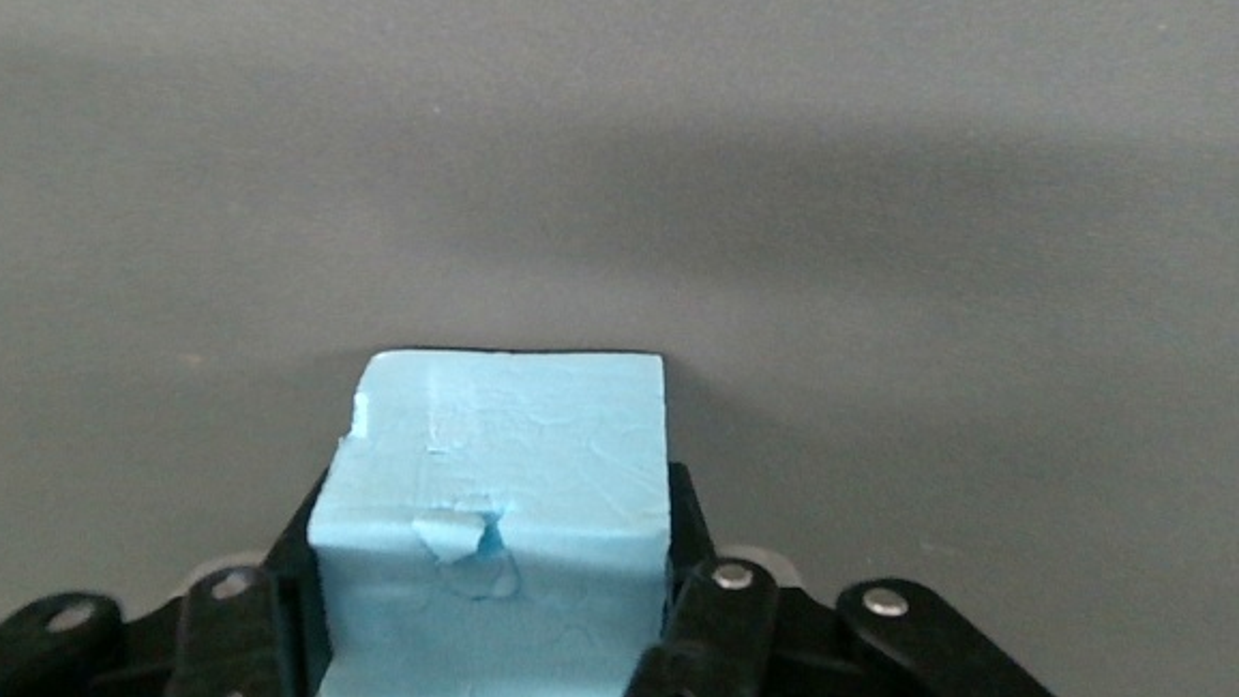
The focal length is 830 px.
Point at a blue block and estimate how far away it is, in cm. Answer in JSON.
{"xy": [494, 524], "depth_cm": 12.5}
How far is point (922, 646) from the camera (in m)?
0.099
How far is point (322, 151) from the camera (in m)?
0.169
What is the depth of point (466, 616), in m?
0.129
